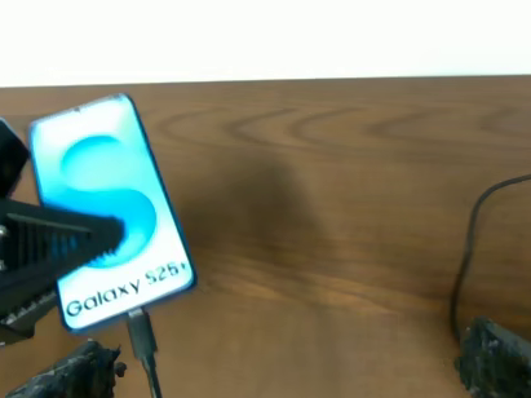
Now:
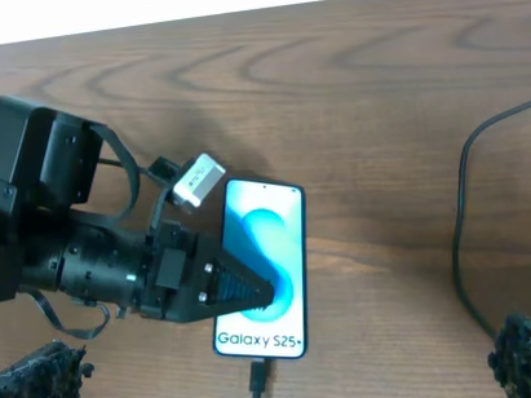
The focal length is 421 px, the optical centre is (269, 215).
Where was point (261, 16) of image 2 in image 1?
[313, 85]
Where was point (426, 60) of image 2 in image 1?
[453, 137]
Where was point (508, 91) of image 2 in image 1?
[523, 172]
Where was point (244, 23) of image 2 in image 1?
[298, 90]
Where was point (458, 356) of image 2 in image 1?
out of view
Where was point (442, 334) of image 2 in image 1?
[444, 376]
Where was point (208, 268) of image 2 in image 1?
moved
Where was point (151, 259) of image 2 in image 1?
moved
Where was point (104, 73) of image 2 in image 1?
[172, 118]
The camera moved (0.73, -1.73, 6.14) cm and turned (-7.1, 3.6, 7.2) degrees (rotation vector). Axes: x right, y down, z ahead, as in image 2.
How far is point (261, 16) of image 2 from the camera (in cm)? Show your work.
Same point in image 1: (313, 85)
Lens distortion: small
Corrected for the turn = (313, 85) rotated by (7.1, -3.6, -7.2) degrees = (267, 23)
Disparity in y = 23 - 16 = 7 px, too small to triangulate
Depth ≈ 53.6 cm
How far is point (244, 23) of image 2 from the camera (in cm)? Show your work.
Same point in image 1: (298, 90)
Lens distortion: small
Corrected for the turn = (298, 90) rotated by (7.1, -3.6, -7.2) degrees = (252, 30)
Disparity in x = 252 - 244 = 8 px, too small to triangulate
Depth ≈ 53.5 cm
